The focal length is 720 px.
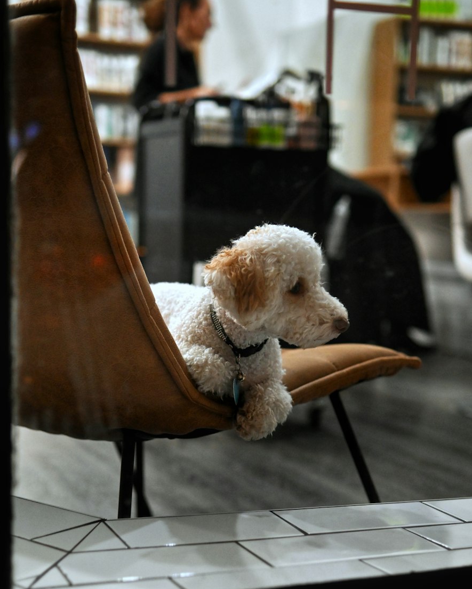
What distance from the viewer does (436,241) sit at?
12.0 feet

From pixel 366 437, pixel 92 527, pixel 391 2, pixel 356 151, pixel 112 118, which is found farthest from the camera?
pixel 356 151

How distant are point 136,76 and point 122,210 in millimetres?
1679

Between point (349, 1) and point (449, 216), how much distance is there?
2516 mm

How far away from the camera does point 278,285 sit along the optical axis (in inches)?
38.5

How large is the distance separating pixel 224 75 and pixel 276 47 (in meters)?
0.41

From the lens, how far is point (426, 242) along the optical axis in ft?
12.1

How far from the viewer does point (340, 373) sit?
3.96ft

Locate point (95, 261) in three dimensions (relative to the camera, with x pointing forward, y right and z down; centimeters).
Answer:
(94, -18, -4)

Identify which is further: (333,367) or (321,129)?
(321,129)

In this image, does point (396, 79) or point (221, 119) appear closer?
point (221, 119)

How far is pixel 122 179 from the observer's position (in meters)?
2.91

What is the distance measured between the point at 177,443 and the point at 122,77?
231 cm

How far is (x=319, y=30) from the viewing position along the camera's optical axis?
2.13 metres

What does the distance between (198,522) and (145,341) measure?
256 mm

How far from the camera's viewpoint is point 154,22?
2216 mm

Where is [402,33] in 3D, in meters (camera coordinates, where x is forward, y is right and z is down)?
(3.44, 0.79, -1.24)

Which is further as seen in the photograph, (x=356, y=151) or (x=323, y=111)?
(x=356, y=151)

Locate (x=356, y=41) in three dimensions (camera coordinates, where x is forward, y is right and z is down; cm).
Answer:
(246, 41, -86)

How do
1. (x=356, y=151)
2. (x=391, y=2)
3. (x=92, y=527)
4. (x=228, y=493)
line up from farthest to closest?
1. (x=356, y=151)
2. (x=228, y=493)
3. (x=391, y=2)
4. (x=92, y=527)

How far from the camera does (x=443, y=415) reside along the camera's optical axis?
8.19 feet

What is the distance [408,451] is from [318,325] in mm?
1223

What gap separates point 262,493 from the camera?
1763 millimetres
